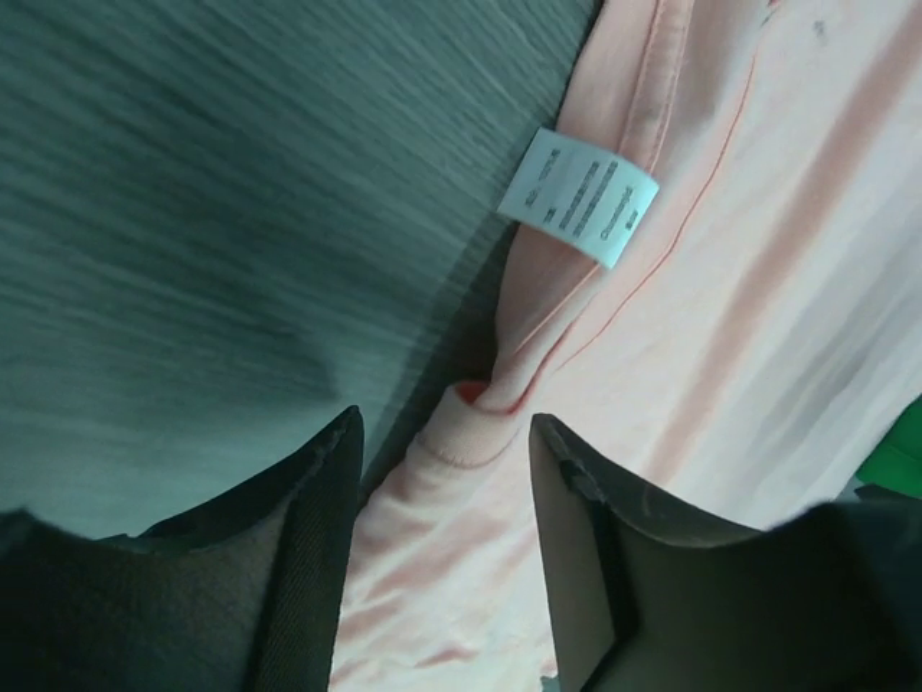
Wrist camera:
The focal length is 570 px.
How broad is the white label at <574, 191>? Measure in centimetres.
3.4 centimetres
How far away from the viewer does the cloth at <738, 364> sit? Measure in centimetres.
29.0 centimetres
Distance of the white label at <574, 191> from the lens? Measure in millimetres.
144 millimetres
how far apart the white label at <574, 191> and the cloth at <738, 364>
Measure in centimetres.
19.2 centimetres
